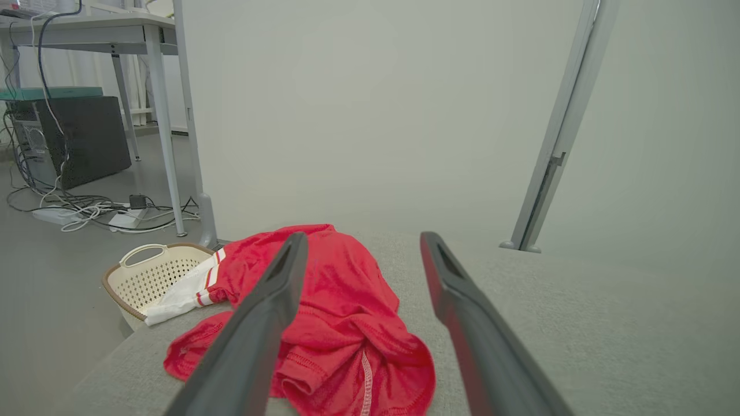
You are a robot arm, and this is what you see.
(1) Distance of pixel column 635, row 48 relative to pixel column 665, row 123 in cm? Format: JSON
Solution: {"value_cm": 18.6}
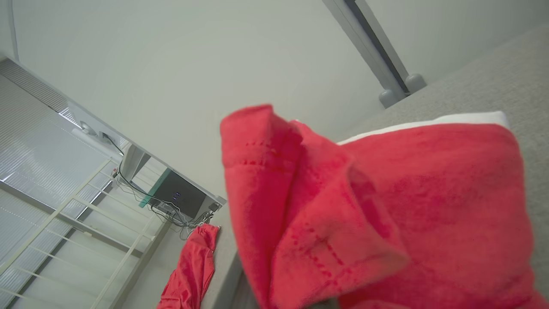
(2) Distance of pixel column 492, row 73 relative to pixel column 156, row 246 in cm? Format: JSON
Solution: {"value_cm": 304.3}
